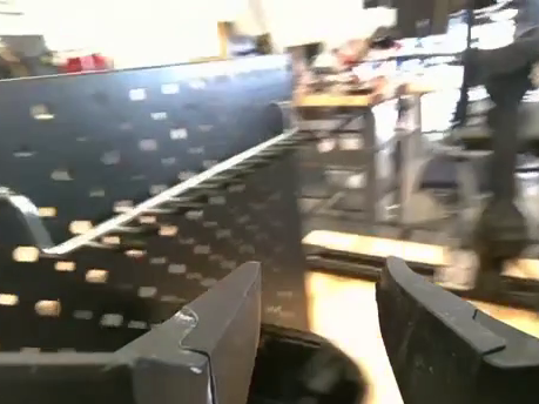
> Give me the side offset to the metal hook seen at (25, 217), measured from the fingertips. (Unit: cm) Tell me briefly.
It's 10.6 centimeters to the left.
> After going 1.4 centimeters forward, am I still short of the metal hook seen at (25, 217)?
yes
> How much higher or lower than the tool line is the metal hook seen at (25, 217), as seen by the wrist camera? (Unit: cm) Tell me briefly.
Shift 0.7 centimeters up to line up.
